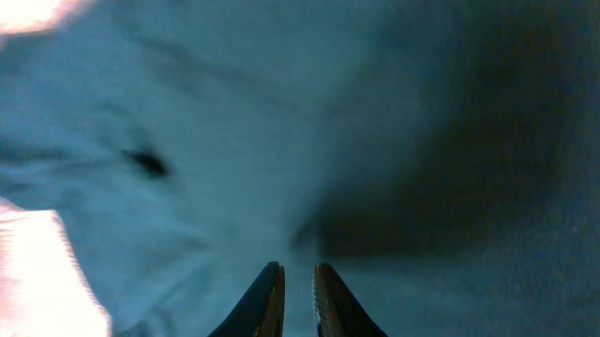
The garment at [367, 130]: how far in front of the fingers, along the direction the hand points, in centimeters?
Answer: 2.6
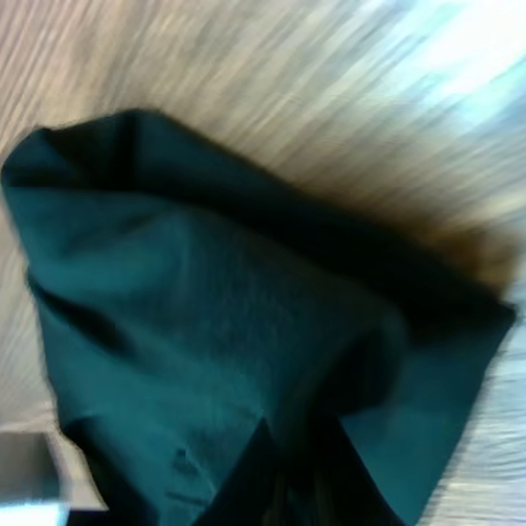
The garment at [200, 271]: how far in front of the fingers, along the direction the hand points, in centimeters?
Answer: 5.3
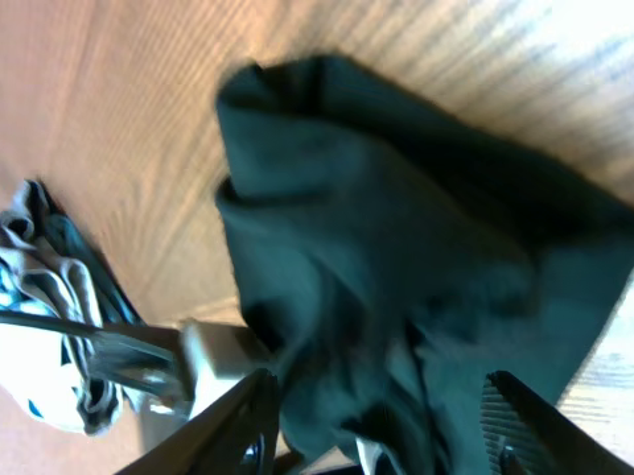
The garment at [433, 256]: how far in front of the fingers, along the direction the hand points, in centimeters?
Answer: 8.4
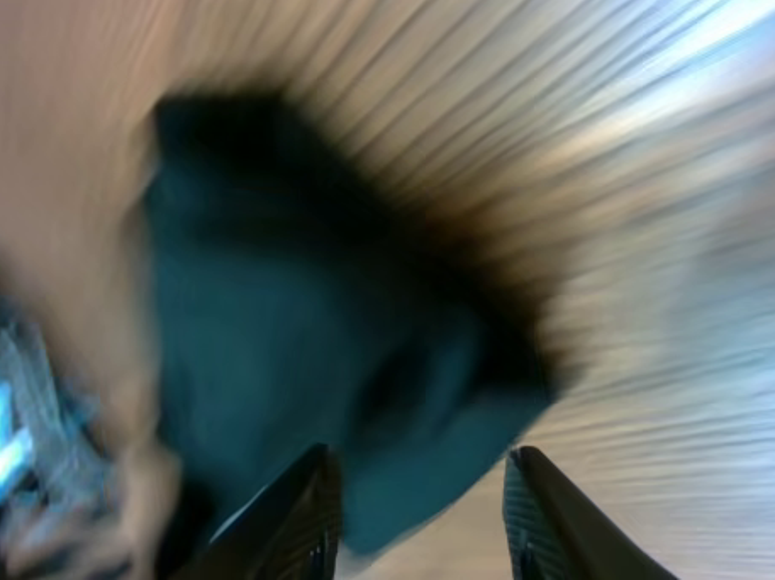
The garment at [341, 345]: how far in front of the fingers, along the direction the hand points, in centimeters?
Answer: 9.9
